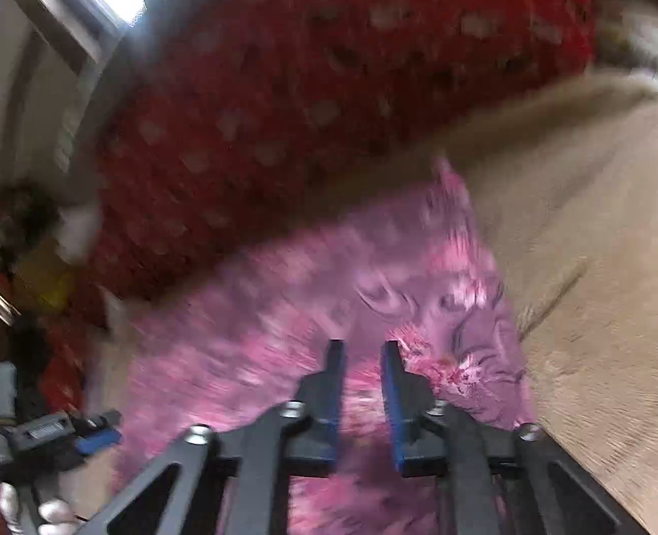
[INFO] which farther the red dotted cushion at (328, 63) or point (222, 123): Point (222, 123).
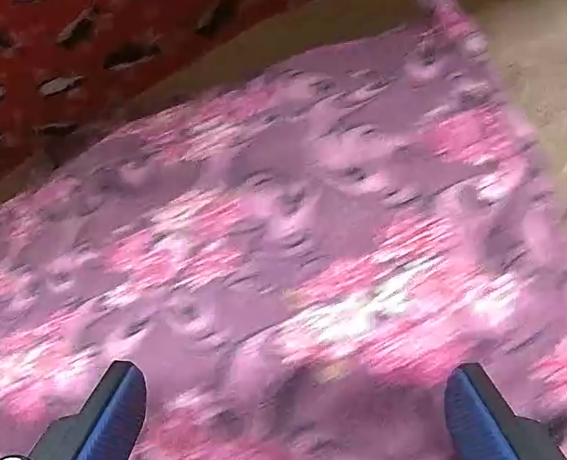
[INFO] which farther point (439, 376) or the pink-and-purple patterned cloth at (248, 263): The pink-and-purple patterned cloth at (248, 263).
